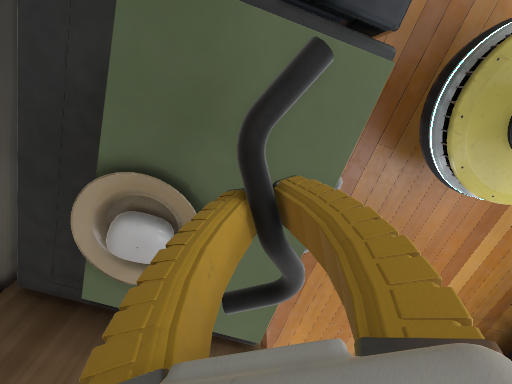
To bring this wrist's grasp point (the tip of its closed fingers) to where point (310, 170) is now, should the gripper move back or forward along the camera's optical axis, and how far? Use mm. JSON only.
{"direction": "forward", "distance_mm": 67}

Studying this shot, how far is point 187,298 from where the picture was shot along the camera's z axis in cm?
8.7

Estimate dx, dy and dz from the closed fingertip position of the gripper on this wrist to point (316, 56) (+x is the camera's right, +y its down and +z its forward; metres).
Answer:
(0.023, -0.074, -0.039)

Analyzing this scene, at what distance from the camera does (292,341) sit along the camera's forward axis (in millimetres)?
1267

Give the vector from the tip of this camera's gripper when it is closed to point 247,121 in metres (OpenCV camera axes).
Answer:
(-0.011, -0.045, -0.031)

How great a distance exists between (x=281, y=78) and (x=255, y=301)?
14.9 centimetres

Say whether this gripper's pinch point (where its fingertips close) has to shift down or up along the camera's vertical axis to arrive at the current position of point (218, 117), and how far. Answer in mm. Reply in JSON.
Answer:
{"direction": "up", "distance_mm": 70}

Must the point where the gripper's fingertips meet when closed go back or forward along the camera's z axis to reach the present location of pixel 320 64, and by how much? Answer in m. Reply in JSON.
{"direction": "back", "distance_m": 0.037}

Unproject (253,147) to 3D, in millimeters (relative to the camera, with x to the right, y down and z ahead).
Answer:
(-1, -23, 139)

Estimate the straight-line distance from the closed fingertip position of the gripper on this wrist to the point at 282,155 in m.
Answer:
0.076

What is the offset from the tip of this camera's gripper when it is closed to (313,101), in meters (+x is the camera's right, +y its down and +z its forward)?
(0.040, -0.081, 0.045)

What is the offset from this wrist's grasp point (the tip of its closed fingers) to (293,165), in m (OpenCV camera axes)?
(0.027, -0.032, 0.065)

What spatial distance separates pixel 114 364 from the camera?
0.066m

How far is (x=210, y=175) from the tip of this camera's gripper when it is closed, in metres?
0.087

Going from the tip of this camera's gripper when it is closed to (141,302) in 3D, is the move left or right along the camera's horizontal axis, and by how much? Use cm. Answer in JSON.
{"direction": "left", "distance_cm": 4.4}

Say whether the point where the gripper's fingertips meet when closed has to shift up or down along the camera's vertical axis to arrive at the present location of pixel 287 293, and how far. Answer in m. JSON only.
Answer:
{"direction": "down", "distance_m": 0.063}

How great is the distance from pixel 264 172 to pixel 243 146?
1.8 cm

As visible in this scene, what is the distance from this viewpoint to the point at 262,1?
28.5cm

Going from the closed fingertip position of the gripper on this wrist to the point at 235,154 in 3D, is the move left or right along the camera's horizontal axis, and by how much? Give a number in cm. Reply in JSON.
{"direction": "left", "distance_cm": 2.4}
